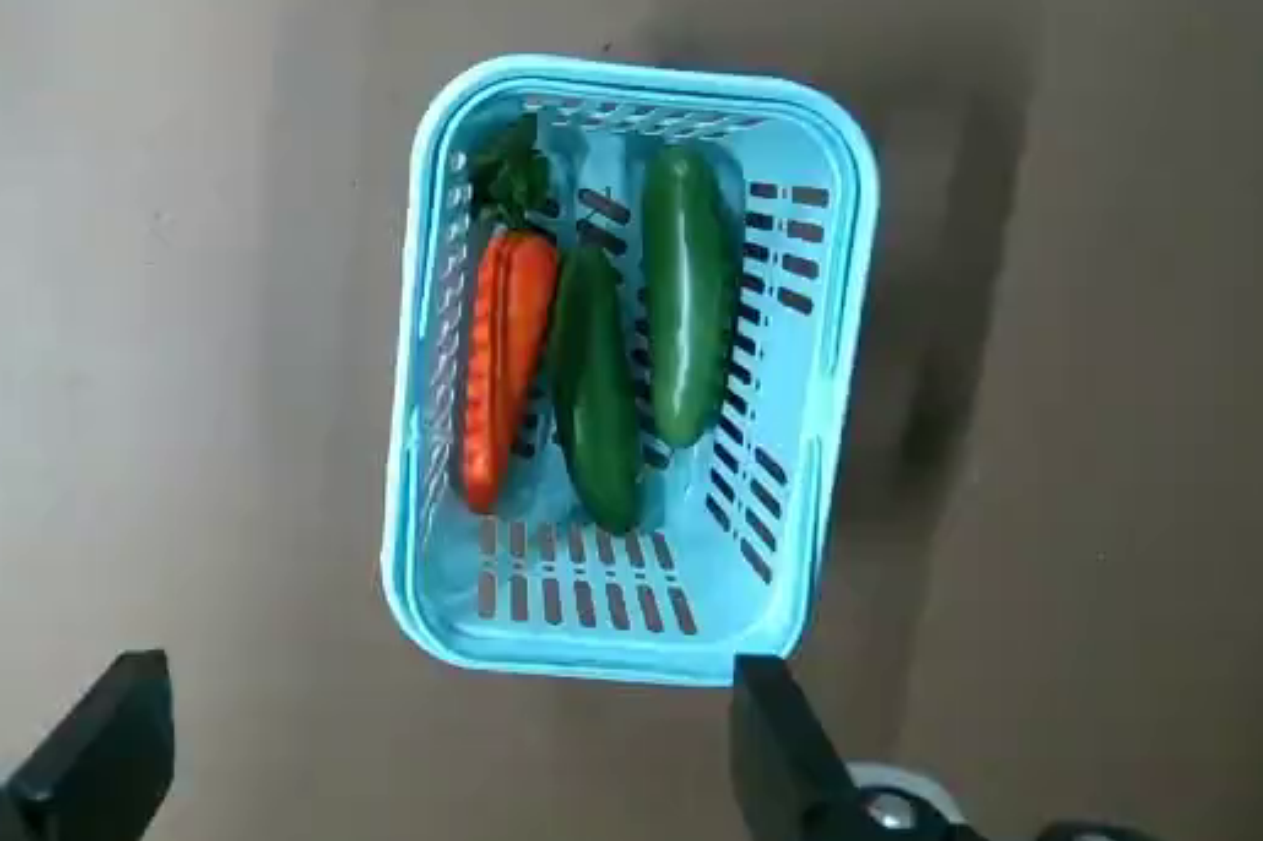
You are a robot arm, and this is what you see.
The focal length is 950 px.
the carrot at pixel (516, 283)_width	34 mm
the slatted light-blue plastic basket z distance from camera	486 mm
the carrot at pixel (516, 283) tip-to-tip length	163 mm
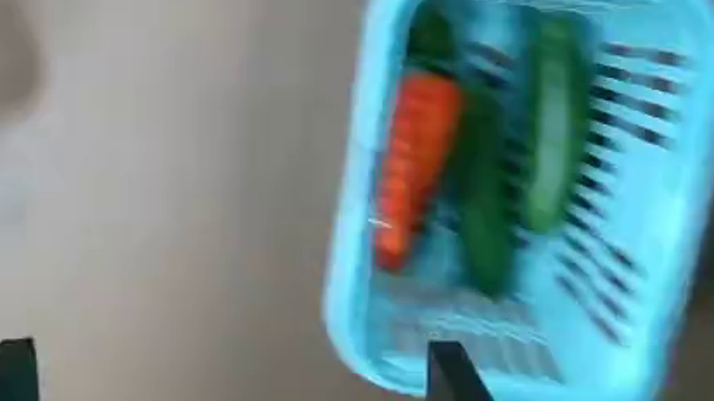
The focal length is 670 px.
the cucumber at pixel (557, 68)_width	39 mm
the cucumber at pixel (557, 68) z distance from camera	492 mm
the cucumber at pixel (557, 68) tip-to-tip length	159 mm
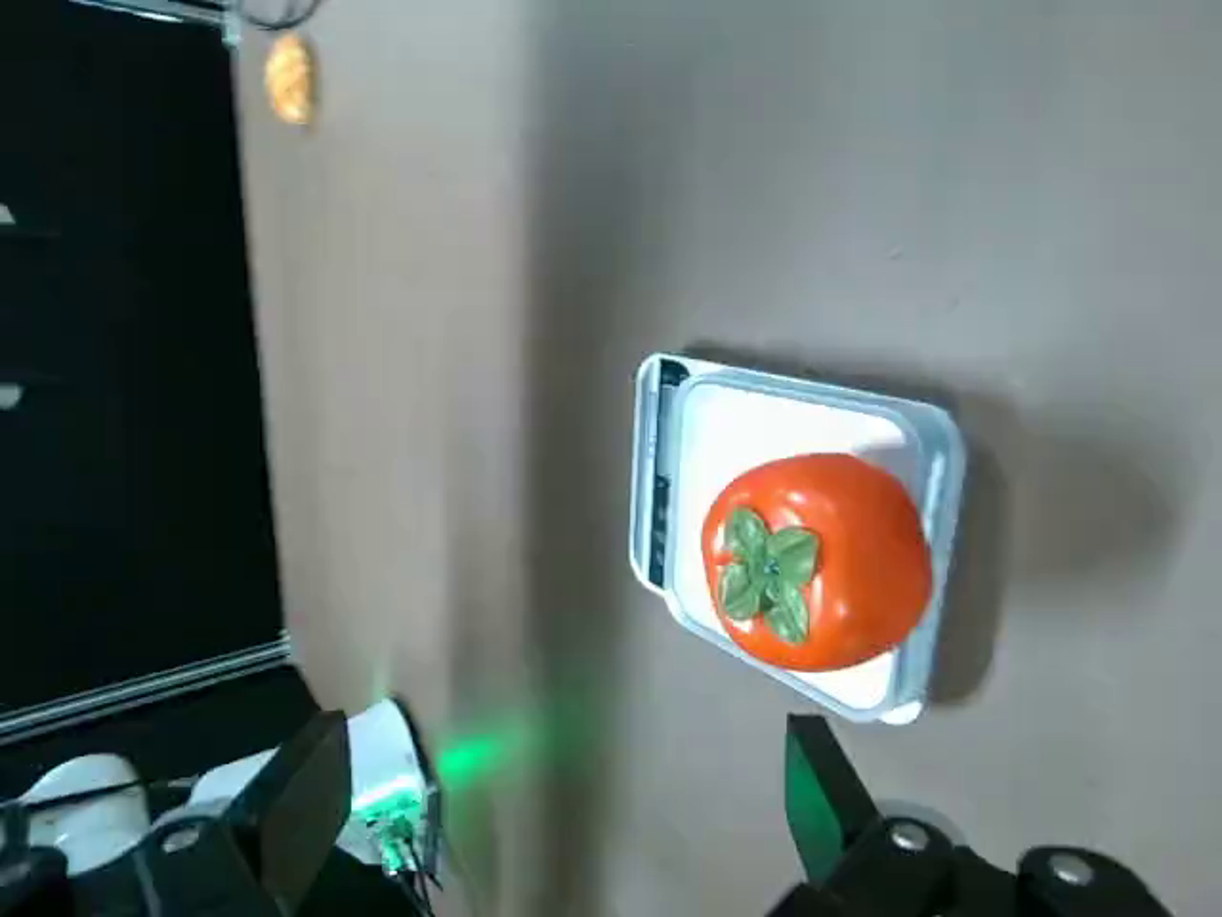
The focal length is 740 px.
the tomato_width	80 mm
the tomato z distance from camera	248 mm
